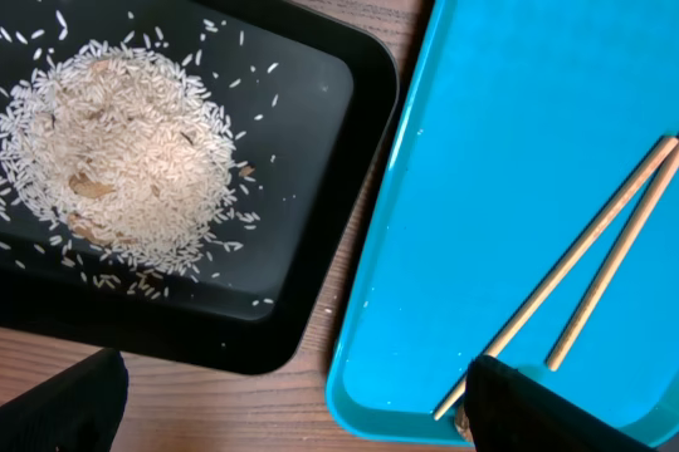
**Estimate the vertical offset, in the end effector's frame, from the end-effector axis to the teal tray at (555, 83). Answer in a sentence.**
You'd move 0.044 meters up.

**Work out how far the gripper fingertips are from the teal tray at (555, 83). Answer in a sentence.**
I estimate 0.230 meters.

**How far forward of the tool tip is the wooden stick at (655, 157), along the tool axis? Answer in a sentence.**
I'd say 0.171 meters.

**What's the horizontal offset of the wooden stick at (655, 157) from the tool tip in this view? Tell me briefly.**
Should be 0.219 meters right.

